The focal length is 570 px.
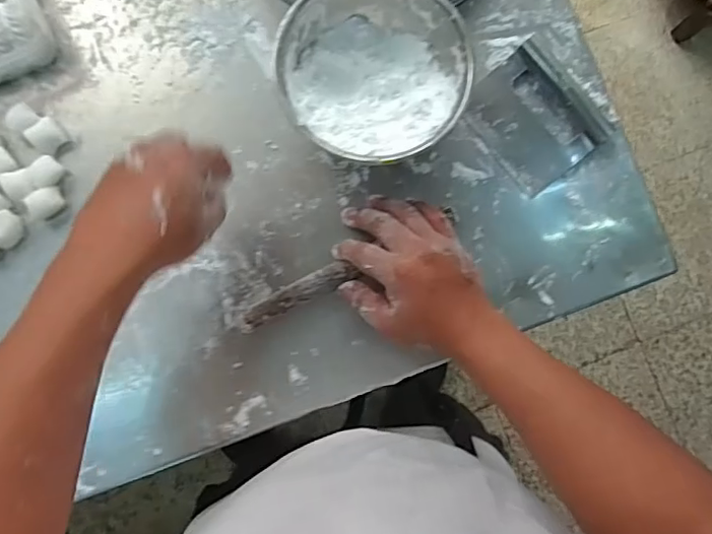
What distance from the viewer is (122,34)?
56.1 cm

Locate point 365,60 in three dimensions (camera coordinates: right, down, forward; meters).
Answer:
(0.010, -0.200, 0.540)

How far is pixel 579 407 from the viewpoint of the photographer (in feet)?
1.37

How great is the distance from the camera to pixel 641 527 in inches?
14.97

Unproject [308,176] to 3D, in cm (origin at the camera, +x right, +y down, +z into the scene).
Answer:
(-4.5, -8.9, 55.2)

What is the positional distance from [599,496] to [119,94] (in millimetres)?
541

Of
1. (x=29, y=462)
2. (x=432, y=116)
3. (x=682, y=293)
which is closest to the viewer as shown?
(x=29, y=462)

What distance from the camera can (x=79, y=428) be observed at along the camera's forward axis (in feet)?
1.17

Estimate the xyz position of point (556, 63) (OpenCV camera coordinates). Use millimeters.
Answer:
(202, -205, 550)

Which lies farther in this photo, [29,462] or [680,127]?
[680,127]

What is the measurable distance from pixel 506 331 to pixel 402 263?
105 mm

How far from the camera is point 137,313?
21.22 inches

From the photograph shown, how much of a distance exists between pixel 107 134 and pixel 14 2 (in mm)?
138

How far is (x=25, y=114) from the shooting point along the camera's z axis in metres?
0.55

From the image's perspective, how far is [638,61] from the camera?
1.50 m

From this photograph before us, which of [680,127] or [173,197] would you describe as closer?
[173,197]

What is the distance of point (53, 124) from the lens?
54.9 cm

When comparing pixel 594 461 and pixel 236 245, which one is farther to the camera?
pixel 236 245

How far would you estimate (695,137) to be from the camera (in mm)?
1474

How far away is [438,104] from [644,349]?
1.18 meters

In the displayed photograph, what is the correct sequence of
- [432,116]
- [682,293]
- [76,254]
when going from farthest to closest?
[682,293], [432,116], [76,254]

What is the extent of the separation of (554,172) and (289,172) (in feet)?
0.85

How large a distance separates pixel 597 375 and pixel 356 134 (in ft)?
3.89
